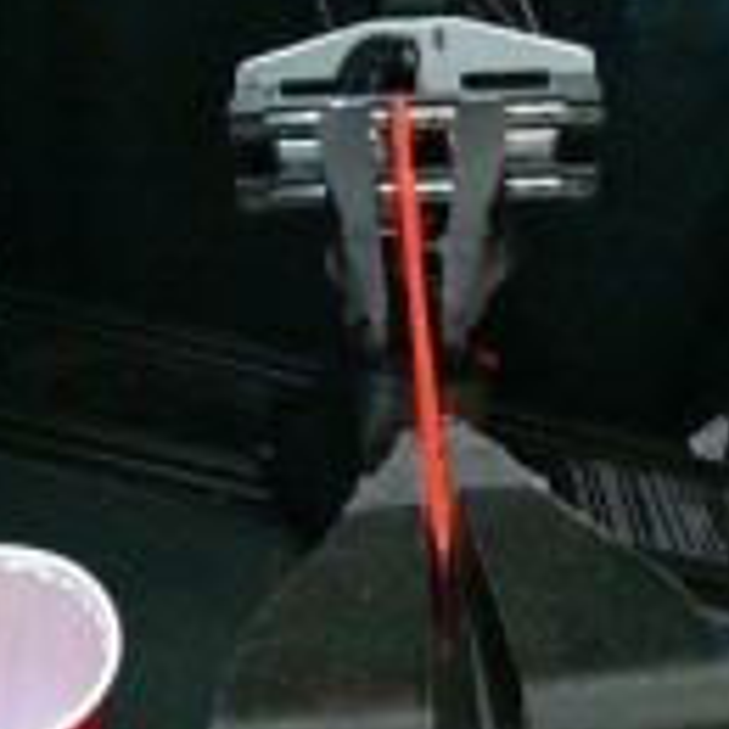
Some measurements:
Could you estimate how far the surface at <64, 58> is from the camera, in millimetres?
804 millimetres
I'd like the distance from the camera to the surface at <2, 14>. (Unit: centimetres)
79.7 centimetres
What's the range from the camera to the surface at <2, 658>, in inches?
14.6 inches
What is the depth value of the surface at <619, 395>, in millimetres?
851 millimetres
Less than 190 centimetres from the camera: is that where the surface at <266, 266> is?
yes
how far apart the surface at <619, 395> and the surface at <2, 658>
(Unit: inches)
24.7 inches
